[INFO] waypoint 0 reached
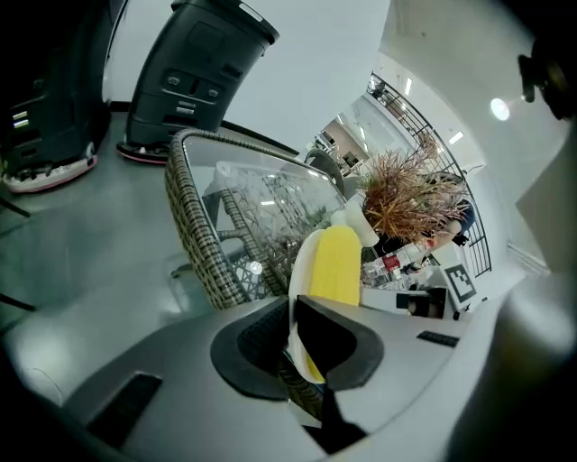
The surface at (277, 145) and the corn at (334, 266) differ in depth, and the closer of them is the corn at (334, 266).
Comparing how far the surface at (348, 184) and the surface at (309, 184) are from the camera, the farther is the surface at (348, 184).
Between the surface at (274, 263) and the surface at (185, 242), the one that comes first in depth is the surface at (185, 242).
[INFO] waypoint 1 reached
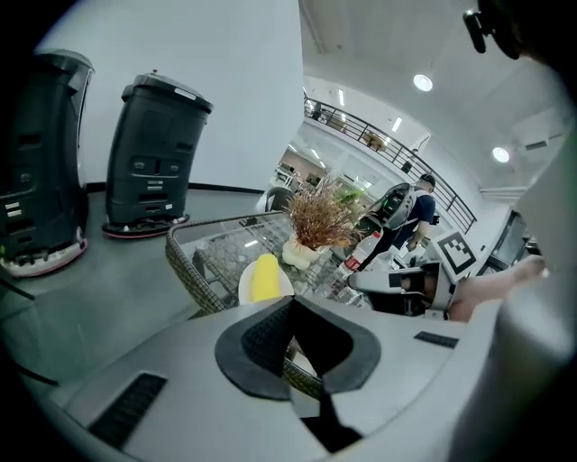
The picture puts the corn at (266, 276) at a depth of 258 mm.
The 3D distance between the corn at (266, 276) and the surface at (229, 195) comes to 2187 mm.
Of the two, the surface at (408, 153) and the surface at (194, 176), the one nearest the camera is the surface at (194, 176).
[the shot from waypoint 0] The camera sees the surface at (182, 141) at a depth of 123 mm.
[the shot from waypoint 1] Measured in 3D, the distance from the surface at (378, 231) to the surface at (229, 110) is 2059 mm.
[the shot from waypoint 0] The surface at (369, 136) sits 3499 mm from the camera.
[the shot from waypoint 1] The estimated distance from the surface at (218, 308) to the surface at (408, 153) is 5984 mm.
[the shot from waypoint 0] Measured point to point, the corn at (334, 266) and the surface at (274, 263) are 69 mm apart.
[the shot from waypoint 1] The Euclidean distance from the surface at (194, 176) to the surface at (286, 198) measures 1308 mm.
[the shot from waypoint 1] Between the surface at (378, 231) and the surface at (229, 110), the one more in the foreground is the surface at (378, 231).
